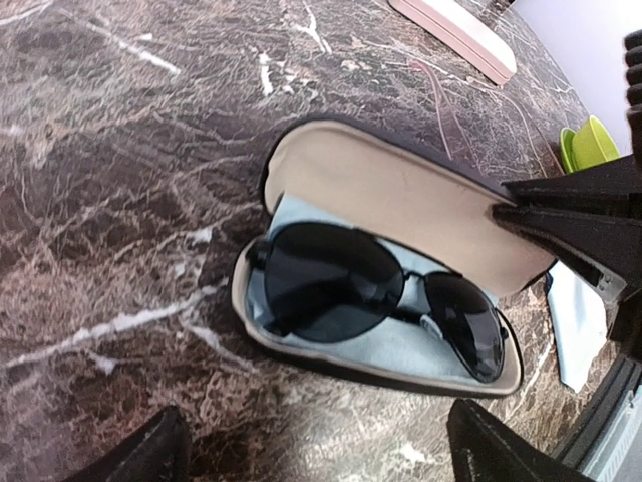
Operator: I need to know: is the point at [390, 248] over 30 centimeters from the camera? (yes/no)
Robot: No
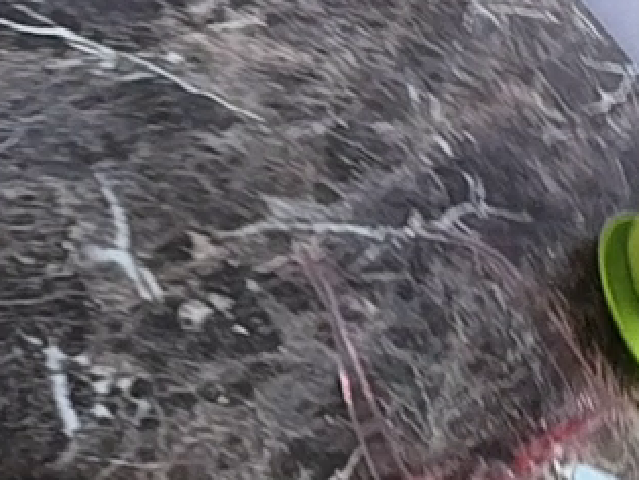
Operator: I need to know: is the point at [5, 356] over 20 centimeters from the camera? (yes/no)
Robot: Yes
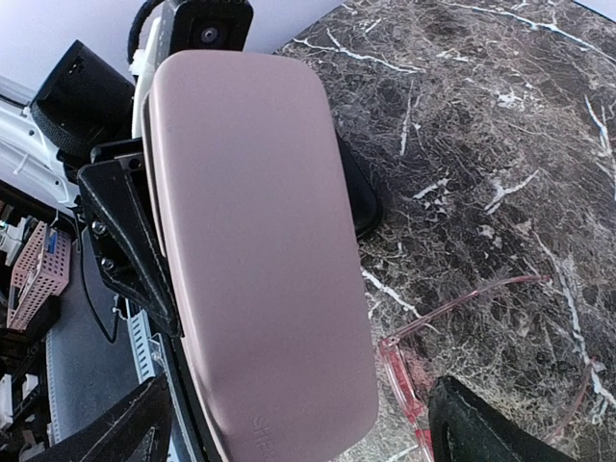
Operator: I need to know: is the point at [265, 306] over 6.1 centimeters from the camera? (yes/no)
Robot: Yes
